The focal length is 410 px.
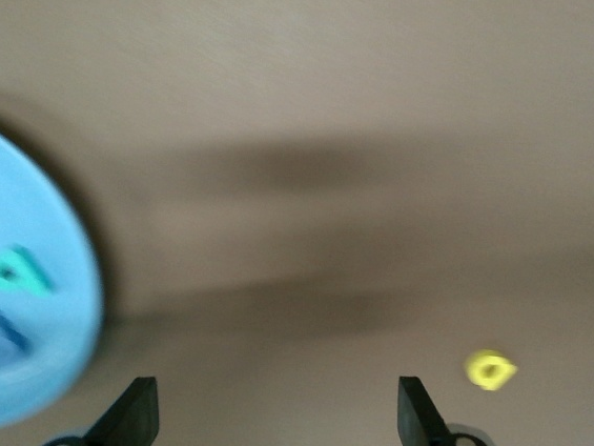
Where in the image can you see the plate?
(50,238)

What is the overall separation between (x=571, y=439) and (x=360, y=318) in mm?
193

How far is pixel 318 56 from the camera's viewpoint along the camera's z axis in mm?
214

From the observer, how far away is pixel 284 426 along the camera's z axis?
279 mm

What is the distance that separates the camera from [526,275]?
0.253 meters

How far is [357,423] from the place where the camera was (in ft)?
0.919

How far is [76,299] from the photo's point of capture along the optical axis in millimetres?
233

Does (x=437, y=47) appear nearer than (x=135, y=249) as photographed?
Yes

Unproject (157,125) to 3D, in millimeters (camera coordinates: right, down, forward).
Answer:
(-75, -52, 221)

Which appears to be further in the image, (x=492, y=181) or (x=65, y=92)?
(x=492, y=181)

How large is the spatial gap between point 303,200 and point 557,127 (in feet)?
0.493

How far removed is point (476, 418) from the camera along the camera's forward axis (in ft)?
0.927

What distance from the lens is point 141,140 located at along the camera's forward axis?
8.78 inches

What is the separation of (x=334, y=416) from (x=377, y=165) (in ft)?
0.570

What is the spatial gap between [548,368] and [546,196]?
124 millimetres

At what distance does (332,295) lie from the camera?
0.252 metres

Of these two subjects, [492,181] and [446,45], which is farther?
[492,181]

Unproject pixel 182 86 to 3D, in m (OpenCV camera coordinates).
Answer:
(-0.060, -0.072, 0.216)
